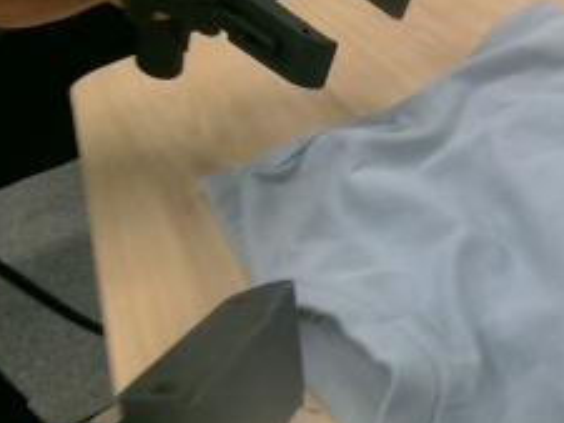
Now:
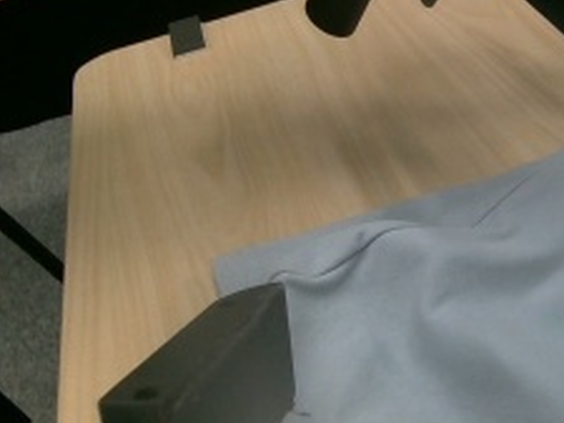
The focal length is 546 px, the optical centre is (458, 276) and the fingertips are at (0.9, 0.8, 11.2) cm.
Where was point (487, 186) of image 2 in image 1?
[390, 104]
